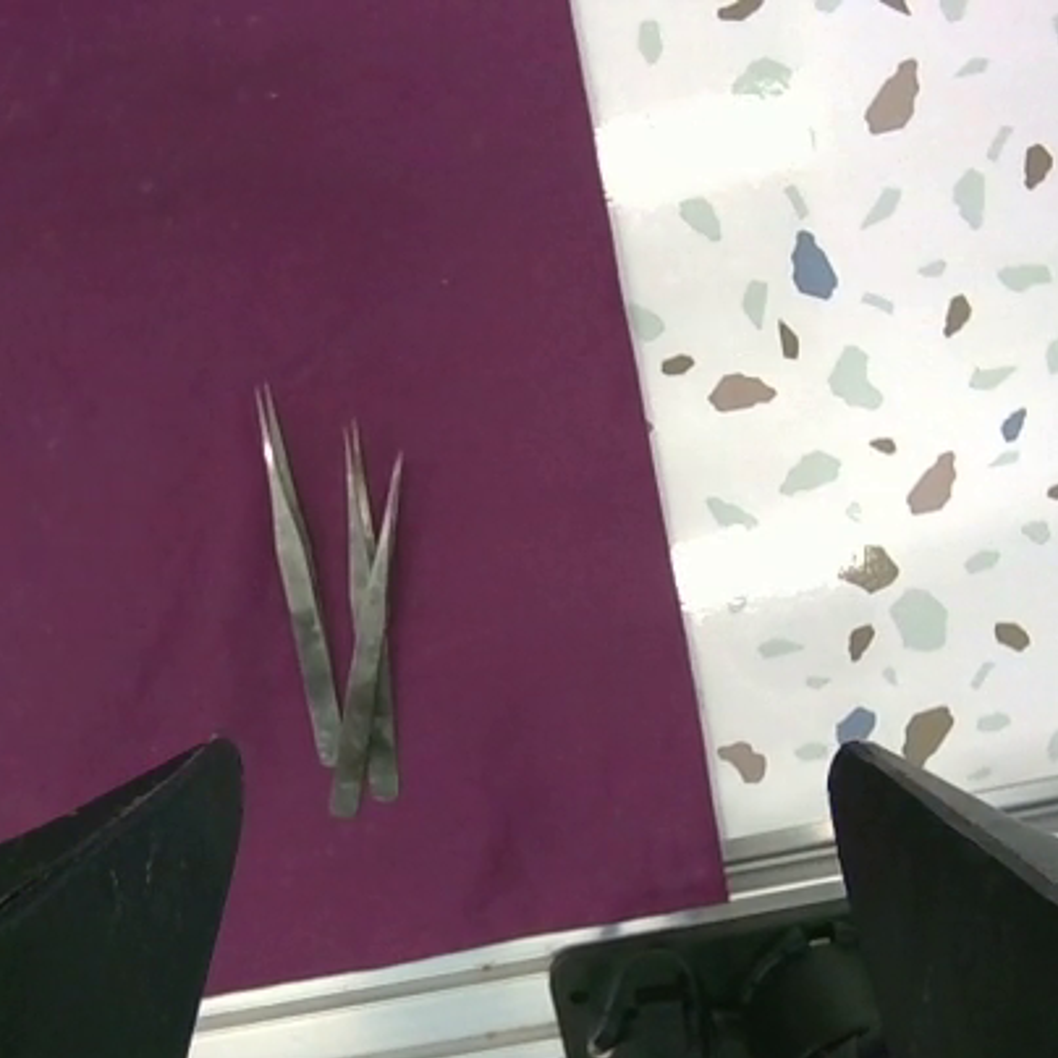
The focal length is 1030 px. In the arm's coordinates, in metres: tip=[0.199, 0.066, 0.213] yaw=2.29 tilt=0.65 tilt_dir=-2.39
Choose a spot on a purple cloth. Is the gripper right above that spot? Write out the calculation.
Purple cloth: pixel (9, 242)
Spot straight below the gripper: (554, 566)
Offset right in the image ≈ -0.170 m
Offset up in the image ≈ 0.102 m
Image right, in the arm's axes = (cos(yaw), sin(yaw)) = (cos(2.29), sin(2.29)) = (-0.659, 0.752)
Image up, in the arm's axes = (-sin(yaw), cos(yaw)) = (-0.752, -0.659)
Move = offset right · image right + offset up · image up = -0.170 · (-0.659, 0.752) + 0.102 · (-0.752, -0.659) = (0.035, -0.195) m
Target = tip + move = (0.199, 0.066) + (0.035, -0.195) = (0.234, -0.129) m
Distance to move = √(0.035² + (-0.195)²) = 0.198 m
Lined up (within 0.02 m)? 0.198 ≥ 0.02, so no
